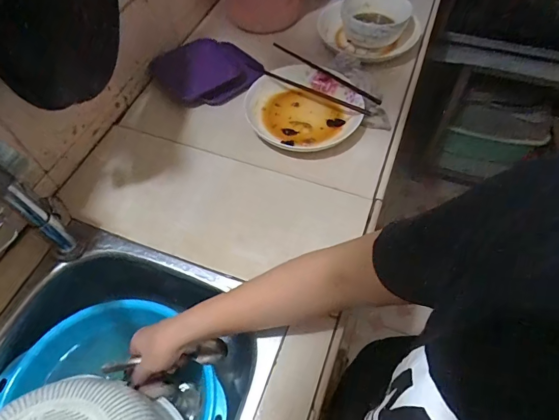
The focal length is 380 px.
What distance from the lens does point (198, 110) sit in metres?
0.692

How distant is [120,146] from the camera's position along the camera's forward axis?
25.95 inches

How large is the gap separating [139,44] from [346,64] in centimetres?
38.1

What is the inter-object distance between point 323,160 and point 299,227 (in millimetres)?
132

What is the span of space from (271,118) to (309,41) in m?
0.190

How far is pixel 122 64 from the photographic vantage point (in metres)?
0.672

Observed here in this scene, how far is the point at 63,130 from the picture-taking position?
586 millimetres

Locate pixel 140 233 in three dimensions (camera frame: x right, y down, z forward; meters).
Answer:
(-0.207, 0.035, 0.568)

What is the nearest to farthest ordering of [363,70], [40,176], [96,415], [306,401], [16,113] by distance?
[96,415] < [306,401] < [16,113] < [40,176] < [363,70]

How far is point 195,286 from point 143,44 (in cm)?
44.7

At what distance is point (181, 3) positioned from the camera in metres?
0.843

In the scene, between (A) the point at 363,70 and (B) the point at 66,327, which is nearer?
(B) the point at 66,327

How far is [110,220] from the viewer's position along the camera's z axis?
22.92 inches

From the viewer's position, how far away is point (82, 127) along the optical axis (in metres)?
0.614

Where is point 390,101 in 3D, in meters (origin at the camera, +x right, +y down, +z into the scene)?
(0.245, -0.240, 0.840)

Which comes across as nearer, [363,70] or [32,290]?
[32,290]

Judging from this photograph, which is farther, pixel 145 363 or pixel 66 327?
pixel 66 327

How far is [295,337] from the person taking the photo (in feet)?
1.584

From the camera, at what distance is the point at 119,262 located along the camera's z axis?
560 millimetres

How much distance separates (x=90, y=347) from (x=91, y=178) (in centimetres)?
26.8

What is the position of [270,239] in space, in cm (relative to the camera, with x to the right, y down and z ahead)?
(-1.4, 4.4, 56.3)

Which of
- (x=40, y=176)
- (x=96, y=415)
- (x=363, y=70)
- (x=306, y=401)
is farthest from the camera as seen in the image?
(x=363, y=70)

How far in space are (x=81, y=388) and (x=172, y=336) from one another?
10.8 centimetres
